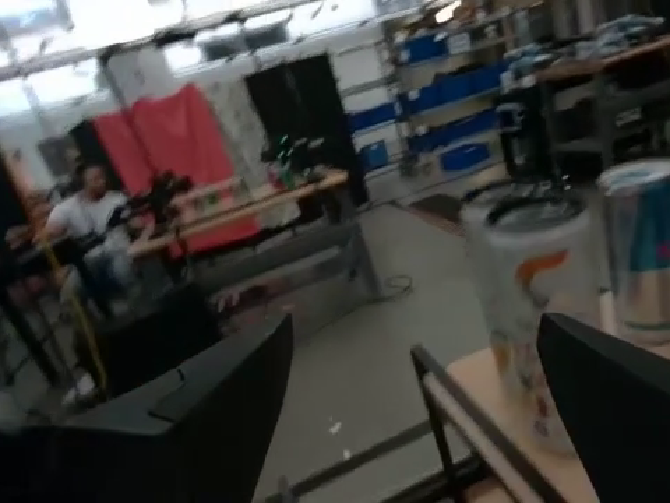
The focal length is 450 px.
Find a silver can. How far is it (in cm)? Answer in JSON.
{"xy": [642, 187], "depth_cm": 31.9}
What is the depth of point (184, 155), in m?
3.757
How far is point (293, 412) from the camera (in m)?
2.020
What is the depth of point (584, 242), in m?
0.238
